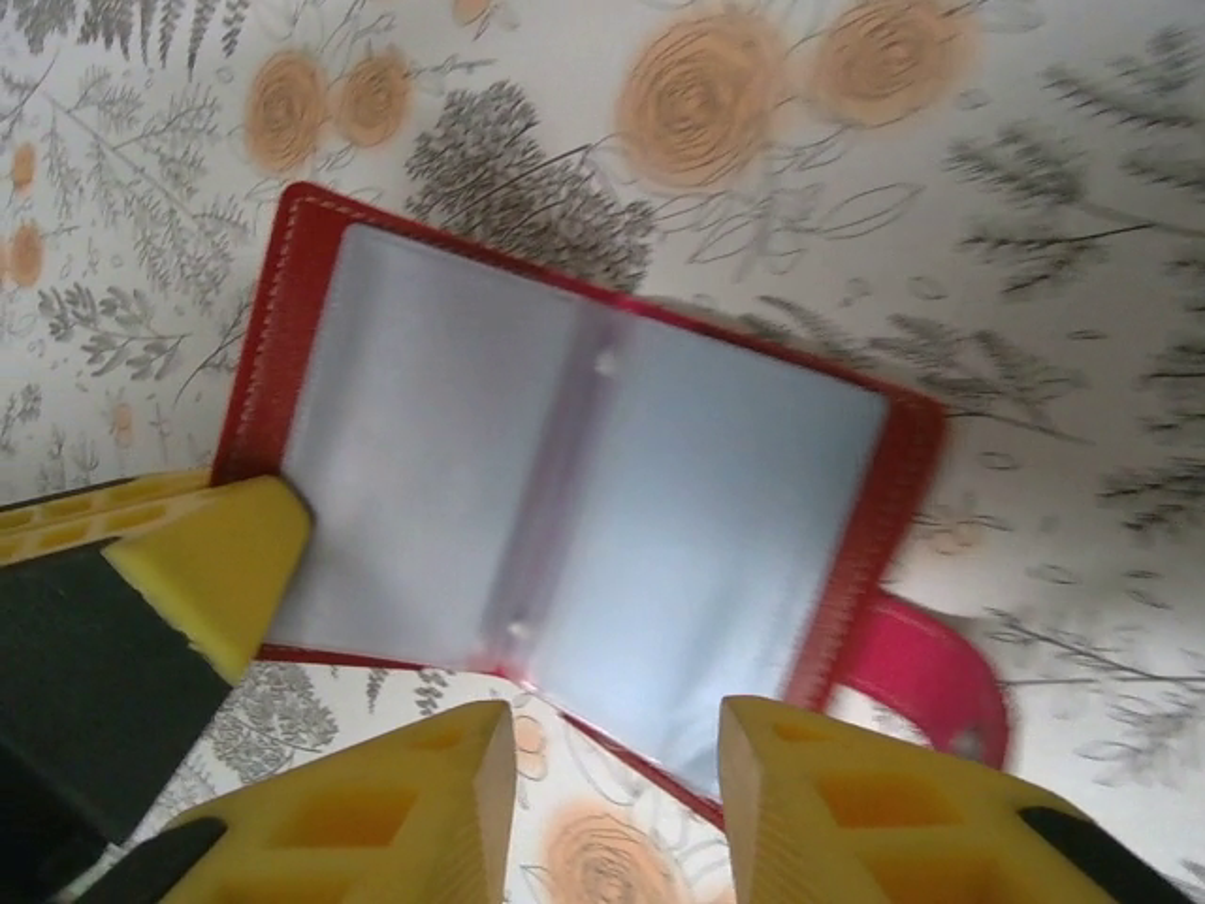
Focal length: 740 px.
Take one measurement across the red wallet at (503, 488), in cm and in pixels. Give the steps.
Actual size ≈ 15.5 cm
Edges: (233, 402), (954, 632)
Size in the image = sqrt((954 - 233)^2 + (632 - 402)^2) = 757 px
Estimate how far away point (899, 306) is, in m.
0.150
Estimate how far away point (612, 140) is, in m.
0.181
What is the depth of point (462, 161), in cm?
20.4
